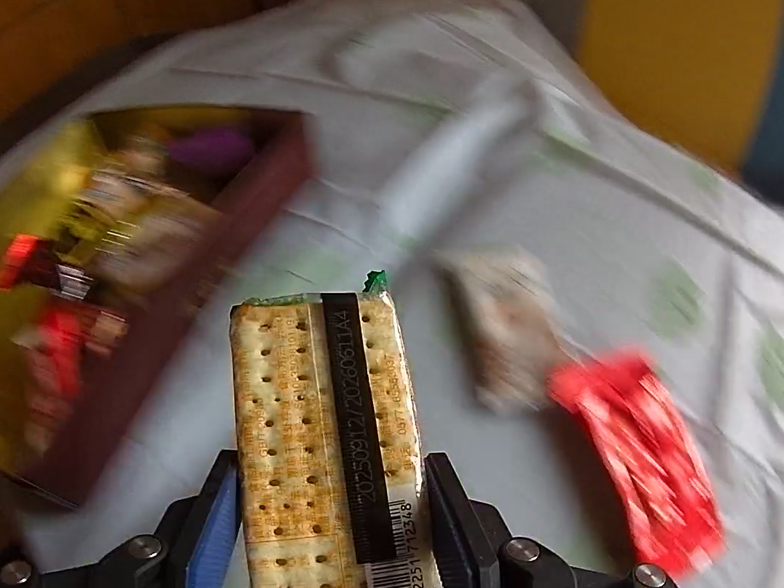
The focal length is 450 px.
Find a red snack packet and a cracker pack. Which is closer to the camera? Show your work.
Red snack packet: at (632, 419), depth: about 16.6 cm
Cracker pack: at (336, 517), depth: about 10.0 cm
Depths: 10.0 < 16.6
Closer: cracker pack
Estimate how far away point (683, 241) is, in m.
0.23
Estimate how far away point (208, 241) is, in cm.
21.2
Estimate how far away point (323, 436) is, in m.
0.11
